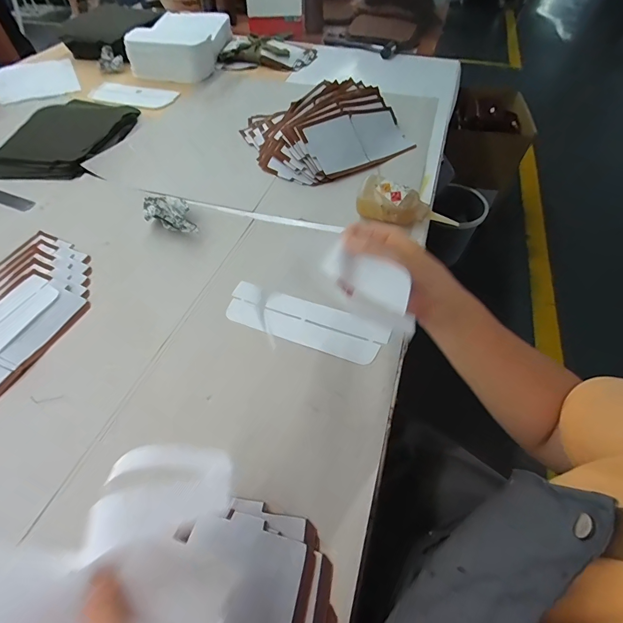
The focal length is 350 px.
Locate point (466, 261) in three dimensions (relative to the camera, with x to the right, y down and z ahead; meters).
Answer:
(0.890, -0.289, 2.021)

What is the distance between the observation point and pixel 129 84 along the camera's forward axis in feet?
3.181

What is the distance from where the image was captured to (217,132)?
84.4 cm

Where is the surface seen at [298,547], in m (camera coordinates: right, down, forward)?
(-0.012, 0.213, 0.318)

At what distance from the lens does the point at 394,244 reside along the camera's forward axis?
1.034ft

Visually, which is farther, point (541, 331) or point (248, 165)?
point (541, 331)

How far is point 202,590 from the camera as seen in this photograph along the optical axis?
0.237 m

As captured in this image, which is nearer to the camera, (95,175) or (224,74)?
(95,175)

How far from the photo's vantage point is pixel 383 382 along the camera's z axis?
16.55 inches

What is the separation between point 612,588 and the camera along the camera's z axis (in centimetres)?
18.9

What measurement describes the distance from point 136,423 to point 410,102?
85.3 cm

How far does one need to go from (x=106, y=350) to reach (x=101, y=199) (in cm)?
34.5

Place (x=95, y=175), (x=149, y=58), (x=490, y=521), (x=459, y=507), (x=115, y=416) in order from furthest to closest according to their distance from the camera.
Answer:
(x=149, y=58) → (x=95, y=175) → (x=459, y=507) → (x=115, y=416) → (x=490, y=521)

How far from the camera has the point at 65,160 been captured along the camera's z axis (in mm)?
728

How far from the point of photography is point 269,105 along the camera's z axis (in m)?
0.883

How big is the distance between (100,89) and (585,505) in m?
1.286

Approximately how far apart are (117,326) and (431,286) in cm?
42.0

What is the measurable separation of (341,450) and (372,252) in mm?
217

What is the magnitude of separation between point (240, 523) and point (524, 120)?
6.477 feet

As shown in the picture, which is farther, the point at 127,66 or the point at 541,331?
the point at 541,331

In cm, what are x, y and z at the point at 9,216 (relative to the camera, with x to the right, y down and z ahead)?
(-54.7, -17.2, 63.7)

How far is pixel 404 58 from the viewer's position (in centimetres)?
111.8

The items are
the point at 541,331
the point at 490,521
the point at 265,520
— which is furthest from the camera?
the point at 541,331
